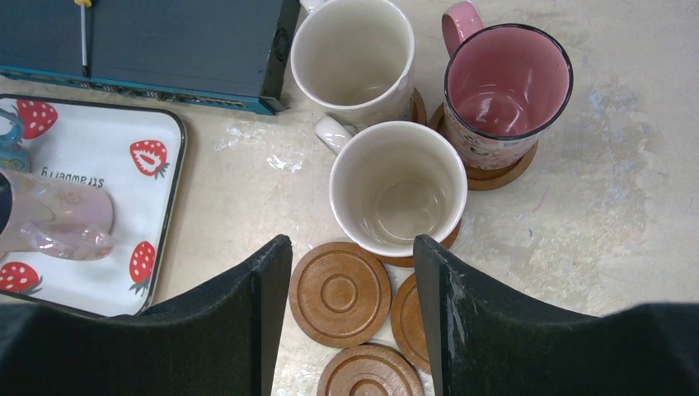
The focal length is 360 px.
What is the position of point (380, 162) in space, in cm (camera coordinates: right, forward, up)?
(2.0, 30.4, 3.5)

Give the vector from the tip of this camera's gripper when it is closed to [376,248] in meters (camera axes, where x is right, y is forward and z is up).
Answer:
(0.015, 0.088, -0.014)

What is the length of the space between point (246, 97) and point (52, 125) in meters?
0.322

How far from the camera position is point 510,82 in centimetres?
32.3

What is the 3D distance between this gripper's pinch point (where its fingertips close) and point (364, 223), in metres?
0.166

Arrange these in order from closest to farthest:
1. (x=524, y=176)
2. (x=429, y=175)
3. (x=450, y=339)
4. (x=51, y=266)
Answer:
(x=450, y=339) → (x=429, y=175) → (x=524, y=176) → (x=51, y=266)

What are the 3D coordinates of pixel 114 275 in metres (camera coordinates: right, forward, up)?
(-0.303, 0.443, -0.090)

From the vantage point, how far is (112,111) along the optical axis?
1.552ft

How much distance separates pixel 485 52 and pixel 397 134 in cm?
10.4

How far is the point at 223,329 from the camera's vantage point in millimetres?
73

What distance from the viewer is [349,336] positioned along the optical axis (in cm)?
36.5

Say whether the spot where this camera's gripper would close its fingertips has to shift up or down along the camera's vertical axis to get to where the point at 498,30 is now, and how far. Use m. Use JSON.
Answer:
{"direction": "up", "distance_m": 0.141}

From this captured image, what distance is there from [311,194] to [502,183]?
20.3 centimetres

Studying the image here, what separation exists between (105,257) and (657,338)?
0.543 meters

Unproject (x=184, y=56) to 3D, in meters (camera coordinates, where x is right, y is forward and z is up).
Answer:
(-0.202, 0.417, 0.173)

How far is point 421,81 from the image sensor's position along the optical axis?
39.8 cm

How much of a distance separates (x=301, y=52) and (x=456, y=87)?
12.9 centimetres

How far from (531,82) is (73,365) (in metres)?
0.339

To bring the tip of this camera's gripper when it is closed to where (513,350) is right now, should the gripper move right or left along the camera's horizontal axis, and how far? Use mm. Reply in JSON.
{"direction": "right", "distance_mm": 27}

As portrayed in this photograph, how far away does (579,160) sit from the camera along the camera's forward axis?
354 mm

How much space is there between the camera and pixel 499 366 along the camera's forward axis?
0.204 ft

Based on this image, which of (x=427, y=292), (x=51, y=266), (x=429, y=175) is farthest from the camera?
(x=51, y=266)

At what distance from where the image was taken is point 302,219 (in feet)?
1.332

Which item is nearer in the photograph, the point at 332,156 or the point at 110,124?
the point at 332,156

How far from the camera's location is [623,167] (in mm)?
345

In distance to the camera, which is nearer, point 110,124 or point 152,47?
point 152,47

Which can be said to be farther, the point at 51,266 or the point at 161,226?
the point at 51,266
